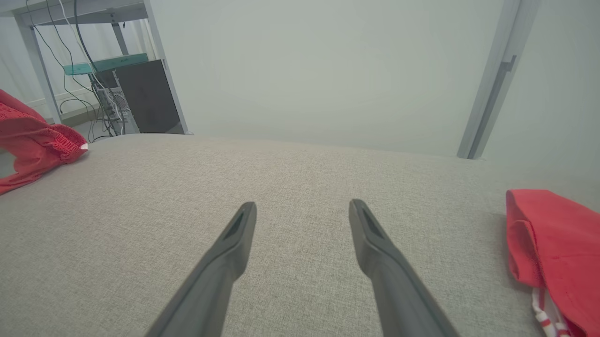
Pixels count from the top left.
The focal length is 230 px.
- When you look at this photo, can you tell me which of the two, the point at column 38, row 164 or the point at column 66, row 101, is positioned farther away from the camera that took it? Answer in JSON.
- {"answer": "point at column 66, row 101"}
- does the point at column 270, row 270 sit further than 0.085 m away from the lens
Answer in JSON.
- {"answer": true}
- Distance of the point at column 140, row 45 from the lens (meters)? A rough figure will do. Answer in JSON.
- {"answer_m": 2.63}
- Give the depth of the point at column 382, row 169 relative to the camera. I need it in meters. A rough figure will do. Answer in JSON.
- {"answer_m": 0.35}
- Range to the point at column 298, row 174 (meters)? A rough figure will do. Answer in JSON.
- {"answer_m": 0.34}
- More than 1.1 m between the camera and the point at column 88, row 156? Answer in JSON.
- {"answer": false}
